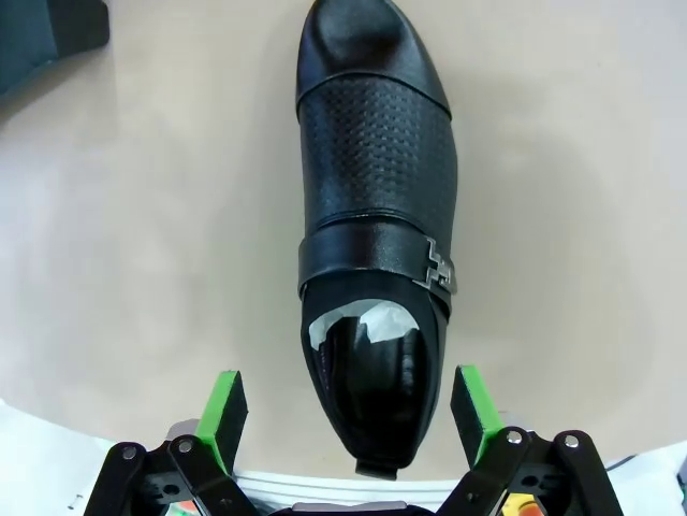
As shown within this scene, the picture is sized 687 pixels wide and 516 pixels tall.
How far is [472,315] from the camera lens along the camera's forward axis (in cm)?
25.7

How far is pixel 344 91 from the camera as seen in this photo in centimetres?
18.3

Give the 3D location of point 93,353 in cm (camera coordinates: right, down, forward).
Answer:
(-26.3, 9.2, 34.3)

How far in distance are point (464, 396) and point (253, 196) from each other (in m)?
0.19

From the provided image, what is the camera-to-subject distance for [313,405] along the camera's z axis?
1.006 ft

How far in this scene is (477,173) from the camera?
0.23 meters

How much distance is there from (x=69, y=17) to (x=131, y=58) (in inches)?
2.55

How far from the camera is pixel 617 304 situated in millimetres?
234

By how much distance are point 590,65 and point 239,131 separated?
23.7 cm

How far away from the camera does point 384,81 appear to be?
0.18 metres

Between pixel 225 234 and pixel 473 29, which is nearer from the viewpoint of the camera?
pixel 473 29

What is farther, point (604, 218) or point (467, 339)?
point (467, 339)

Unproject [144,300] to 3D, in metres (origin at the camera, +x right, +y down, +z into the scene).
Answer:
(-0.172, 0.030, 0.305)

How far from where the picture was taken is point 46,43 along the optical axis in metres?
0.18

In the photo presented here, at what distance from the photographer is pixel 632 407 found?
0.26 m

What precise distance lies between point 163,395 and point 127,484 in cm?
30.0

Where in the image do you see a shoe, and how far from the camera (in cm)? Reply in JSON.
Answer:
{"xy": [370, 237], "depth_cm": 16.7}
